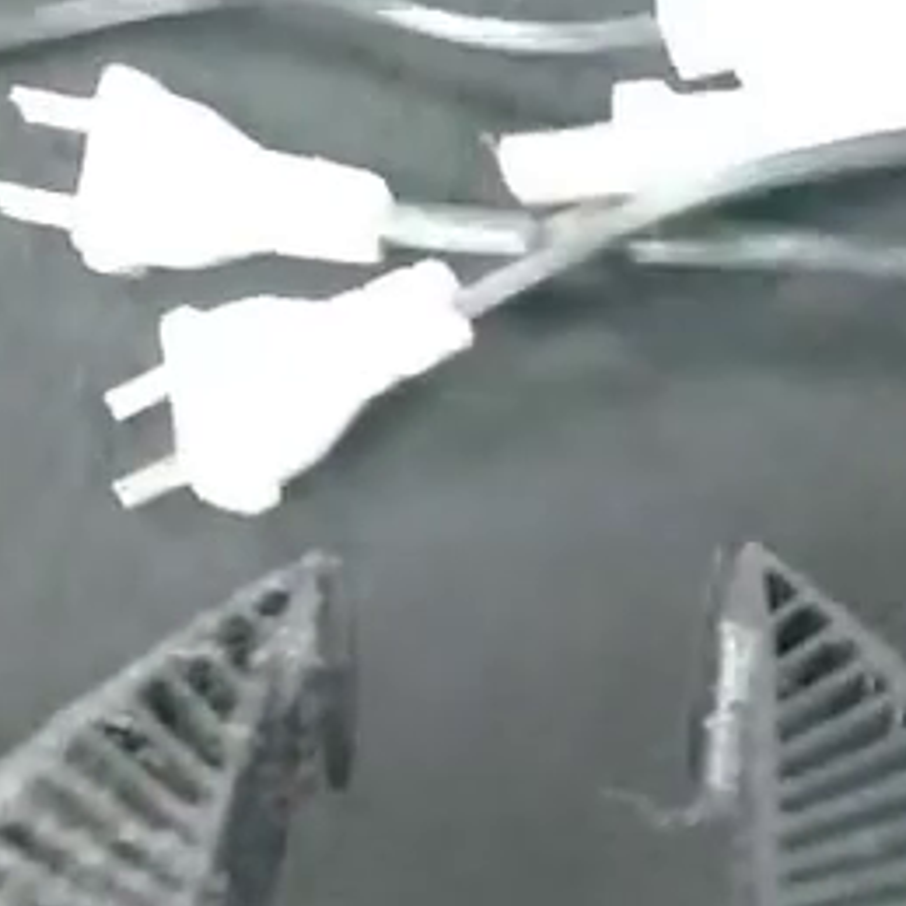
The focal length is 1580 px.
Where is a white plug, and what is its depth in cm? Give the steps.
Position in the image: (267, 376)
Endpoints: (272, 298), (304, 466)
Size in the image = √((304 − 272)² + (466 − 298)²) = 171 px
Physical size ≈ 2.1 cm
Depth = focal length × physical size / size in the image = 1580 × 2.1 / 171 = 19.4 cm
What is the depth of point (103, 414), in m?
0.21
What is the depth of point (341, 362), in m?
0.19
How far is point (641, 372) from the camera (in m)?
0.20
